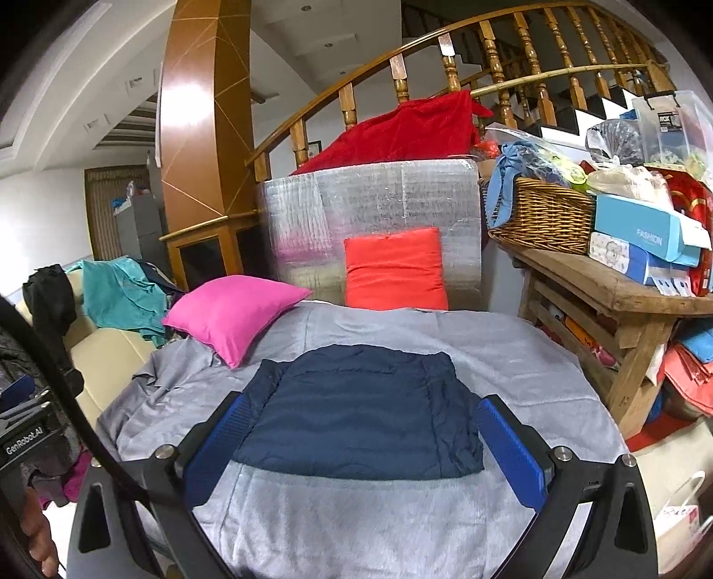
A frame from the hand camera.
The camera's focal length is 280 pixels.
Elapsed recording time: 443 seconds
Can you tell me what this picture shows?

A gripper with two blue-padded fingers faces a dark garment laid on a grey cloth, with cushions, a cluttered wooden table and a curving staircase behind.

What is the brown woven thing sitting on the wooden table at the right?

A wicker basket

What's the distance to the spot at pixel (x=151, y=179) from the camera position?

It's about 3594 mm away.

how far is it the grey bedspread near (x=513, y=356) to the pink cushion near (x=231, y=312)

The distance is about 820 mm.

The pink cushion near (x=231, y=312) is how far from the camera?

I'd say 770 mm.

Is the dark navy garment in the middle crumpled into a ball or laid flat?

It is laid flat.

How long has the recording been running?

443 seconds

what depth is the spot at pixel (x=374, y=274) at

Depth: 1115 mm.

